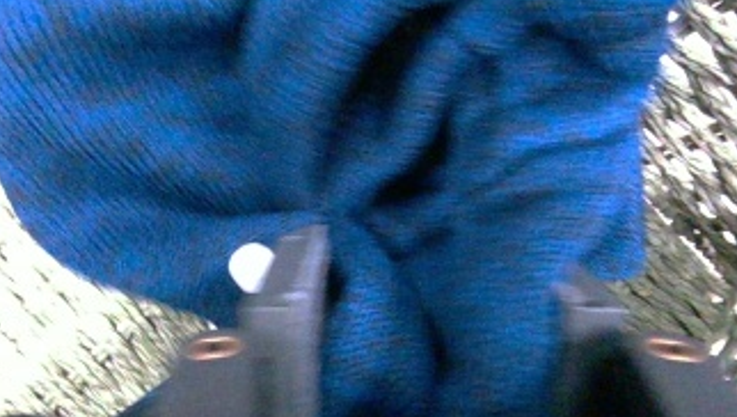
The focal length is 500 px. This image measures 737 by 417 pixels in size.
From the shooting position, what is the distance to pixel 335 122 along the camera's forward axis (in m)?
0.103

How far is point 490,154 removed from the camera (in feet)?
0.297

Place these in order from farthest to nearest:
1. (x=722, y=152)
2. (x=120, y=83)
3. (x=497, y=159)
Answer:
(x=722, y=152)
(x=120, y=83)
(x=497, y=159)

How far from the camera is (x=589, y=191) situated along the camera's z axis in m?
0.087

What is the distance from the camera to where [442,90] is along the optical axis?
9.3 cm

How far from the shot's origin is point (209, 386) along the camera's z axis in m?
0.061

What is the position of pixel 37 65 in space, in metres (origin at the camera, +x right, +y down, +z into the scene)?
(-0.070, -0.030, 0.106)

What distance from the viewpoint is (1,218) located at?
16.4 centimetres

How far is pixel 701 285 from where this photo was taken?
0.549 feet

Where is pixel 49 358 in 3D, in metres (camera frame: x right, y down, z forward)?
(-0.105, 0.049, 0.160)

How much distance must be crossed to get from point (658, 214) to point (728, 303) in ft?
0.120

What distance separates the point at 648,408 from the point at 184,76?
0.113 m

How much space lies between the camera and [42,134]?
0.362ft

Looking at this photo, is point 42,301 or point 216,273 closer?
point 216,273

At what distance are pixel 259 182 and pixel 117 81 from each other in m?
0.039

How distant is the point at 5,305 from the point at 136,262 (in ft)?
0.269

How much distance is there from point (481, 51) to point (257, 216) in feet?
0.197

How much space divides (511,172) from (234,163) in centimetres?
6.2

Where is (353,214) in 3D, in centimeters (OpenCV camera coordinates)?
(-0.3, 0.1, 10.9)

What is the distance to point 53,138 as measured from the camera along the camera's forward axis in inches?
4.34

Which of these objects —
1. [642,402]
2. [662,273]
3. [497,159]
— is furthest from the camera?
[662,273]

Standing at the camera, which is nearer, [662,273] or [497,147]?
[497,147]

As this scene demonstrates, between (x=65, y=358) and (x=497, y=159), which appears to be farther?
(x=65, y=358)
